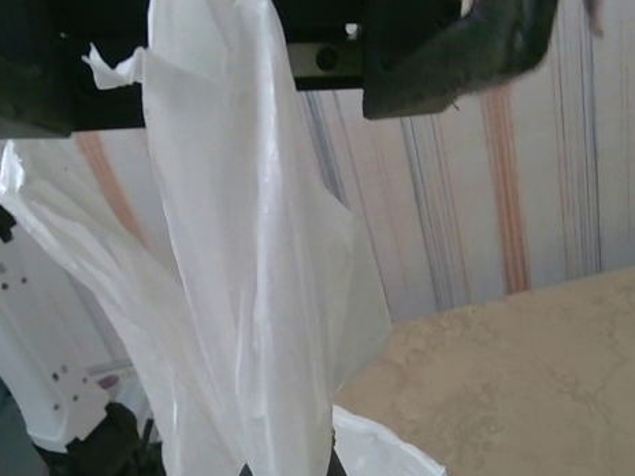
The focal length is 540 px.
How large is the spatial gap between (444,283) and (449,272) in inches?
0.76

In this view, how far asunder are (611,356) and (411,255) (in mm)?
290

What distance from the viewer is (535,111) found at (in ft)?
2.341

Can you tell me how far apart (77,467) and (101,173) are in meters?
0.406

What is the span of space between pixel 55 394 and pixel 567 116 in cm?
67.4

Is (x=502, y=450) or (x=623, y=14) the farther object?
(x=623, y=14)

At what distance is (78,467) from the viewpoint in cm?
46.7

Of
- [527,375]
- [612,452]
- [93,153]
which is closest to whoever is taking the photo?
[612,452]

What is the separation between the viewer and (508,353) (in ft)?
2.094

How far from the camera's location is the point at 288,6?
124 mm

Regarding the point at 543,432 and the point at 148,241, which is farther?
the point at 148,241

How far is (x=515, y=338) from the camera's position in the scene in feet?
2.164

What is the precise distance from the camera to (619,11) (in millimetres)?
666

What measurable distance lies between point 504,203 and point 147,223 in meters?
0.503

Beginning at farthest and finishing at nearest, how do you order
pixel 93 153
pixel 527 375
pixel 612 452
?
pixel 93 153
pixel 527 375
pixel 612 452

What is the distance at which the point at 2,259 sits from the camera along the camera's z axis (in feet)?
1.274

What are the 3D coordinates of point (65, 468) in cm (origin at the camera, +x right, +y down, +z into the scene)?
(-23.0, 21.0, 46.7)

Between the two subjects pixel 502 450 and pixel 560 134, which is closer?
pixel 502 450

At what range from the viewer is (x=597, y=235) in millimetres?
786

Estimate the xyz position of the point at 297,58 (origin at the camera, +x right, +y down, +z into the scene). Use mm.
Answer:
(-5, -43, 130)

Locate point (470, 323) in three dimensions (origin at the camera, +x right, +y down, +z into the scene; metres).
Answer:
(0.198, 0.112, 0.707)

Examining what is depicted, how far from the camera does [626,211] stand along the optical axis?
772 millimetres

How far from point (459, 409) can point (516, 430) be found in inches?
2.52
